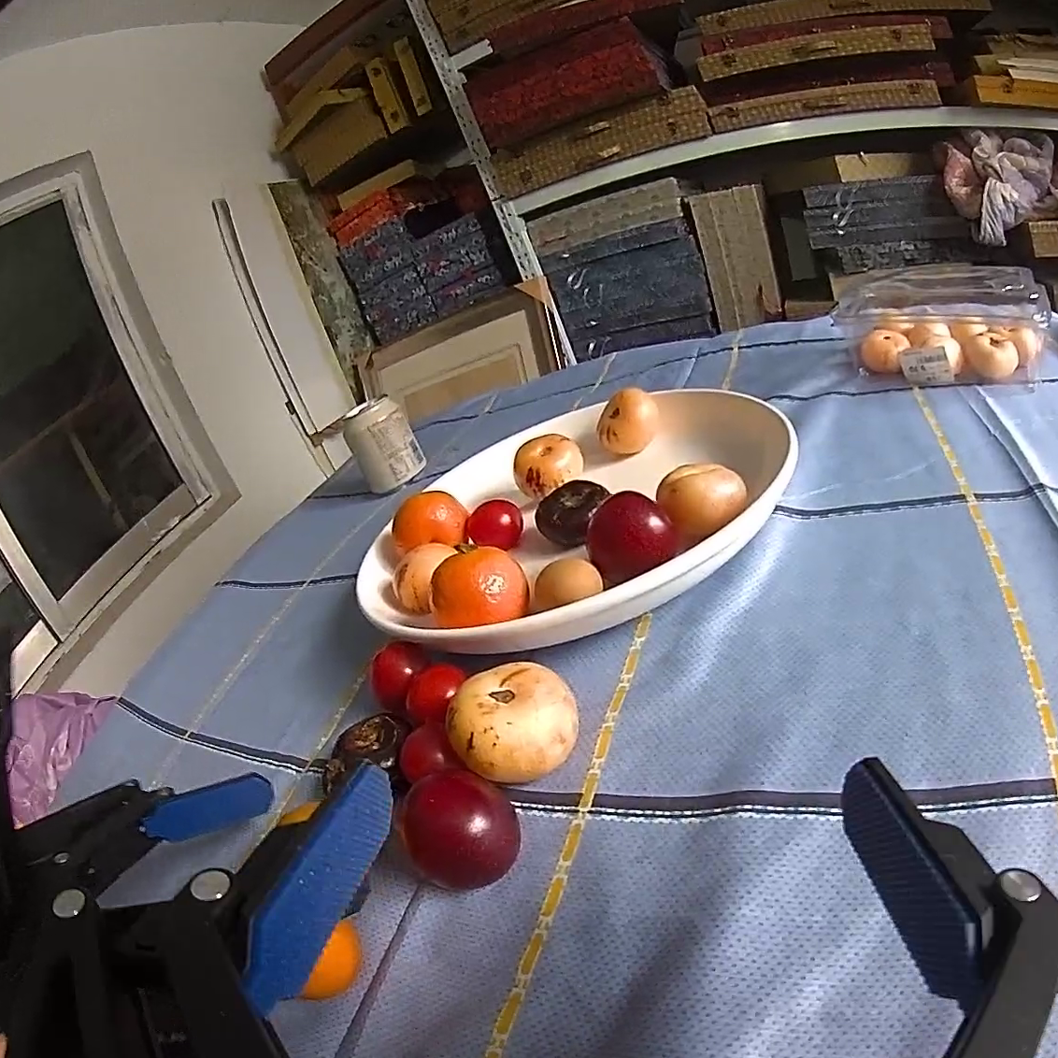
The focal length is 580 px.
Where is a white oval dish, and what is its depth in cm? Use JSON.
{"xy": [740, 433], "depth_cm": 33.2}
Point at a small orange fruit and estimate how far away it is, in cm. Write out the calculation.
Position in the image: (480, 585)
Endpoints: (431, 592), (527, 579)
Span in the image = sqrt((527 - 431)**2 + (592 - 579)**2) = 97 px
True span ~ 4.3 cm
Depth = focal length * true span / span in the image = 580 * 4.3 / 97 = 25.7 cm
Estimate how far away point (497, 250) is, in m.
1.313
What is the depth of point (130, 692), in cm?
37.3
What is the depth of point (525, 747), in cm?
18.6
